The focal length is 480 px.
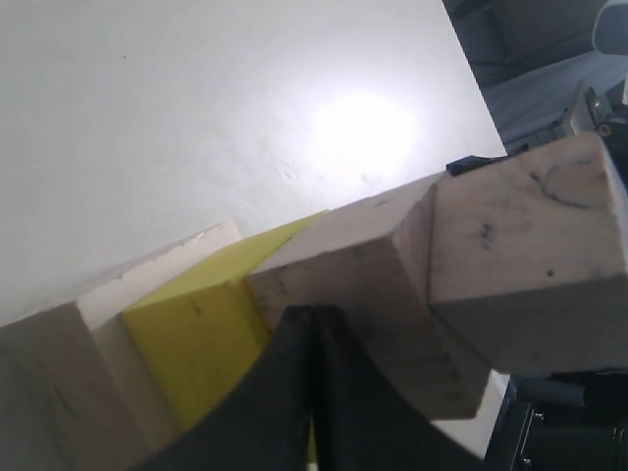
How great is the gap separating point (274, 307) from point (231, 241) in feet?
0.291

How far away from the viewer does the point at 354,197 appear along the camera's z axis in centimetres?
44.7

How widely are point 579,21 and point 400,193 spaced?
3643 mm

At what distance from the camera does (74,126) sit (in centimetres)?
26.1

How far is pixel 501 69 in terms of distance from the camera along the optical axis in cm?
258.3

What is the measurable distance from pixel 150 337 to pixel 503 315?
0.373 ft

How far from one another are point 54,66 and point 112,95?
0.033 metres

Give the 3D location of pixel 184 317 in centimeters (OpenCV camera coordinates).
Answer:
(-3.9, 3.2, 14.9)

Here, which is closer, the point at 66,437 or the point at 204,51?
the point at 66,437

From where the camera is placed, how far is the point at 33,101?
0.814 ft

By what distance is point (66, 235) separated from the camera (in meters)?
0.242

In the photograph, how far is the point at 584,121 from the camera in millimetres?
1660

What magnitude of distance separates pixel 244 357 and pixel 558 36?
145.41 inches

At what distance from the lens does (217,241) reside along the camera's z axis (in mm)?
210

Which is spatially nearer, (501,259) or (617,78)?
(501,259)

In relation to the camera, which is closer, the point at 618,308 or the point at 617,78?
the point at 618,308

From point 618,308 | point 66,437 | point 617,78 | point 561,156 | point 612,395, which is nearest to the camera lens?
point 618,308

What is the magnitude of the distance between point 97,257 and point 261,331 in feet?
0.494

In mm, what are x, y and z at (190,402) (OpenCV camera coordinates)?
(-41, 64, 164)

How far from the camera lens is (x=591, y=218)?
0.096m

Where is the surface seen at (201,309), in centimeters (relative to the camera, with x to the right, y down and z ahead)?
(-3.3, 2.9, 14.4)

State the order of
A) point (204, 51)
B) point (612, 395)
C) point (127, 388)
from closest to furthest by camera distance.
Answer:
point (127, 388) → point (204, 51) → point (612, 395)

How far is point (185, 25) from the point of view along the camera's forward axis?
343 mm
